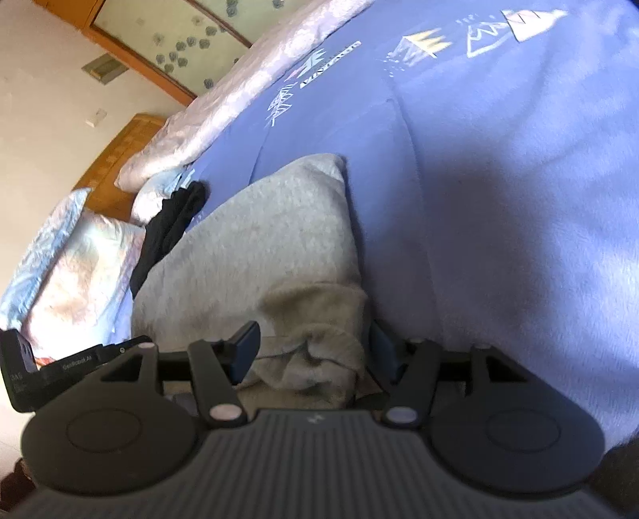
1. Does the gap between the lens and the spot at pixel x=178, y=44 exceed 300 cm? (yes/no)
no
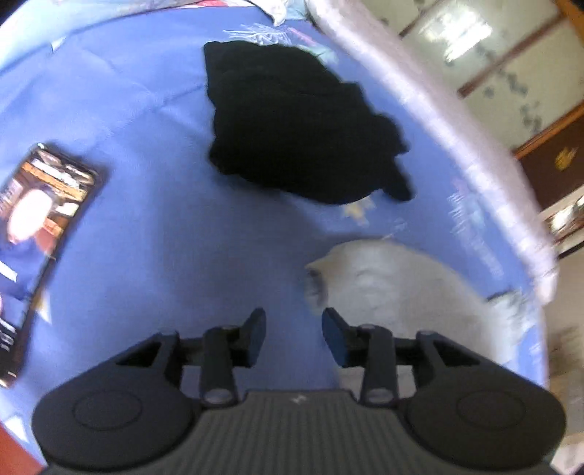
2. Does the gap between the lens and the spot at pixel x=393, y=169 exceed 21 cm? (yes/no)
yes
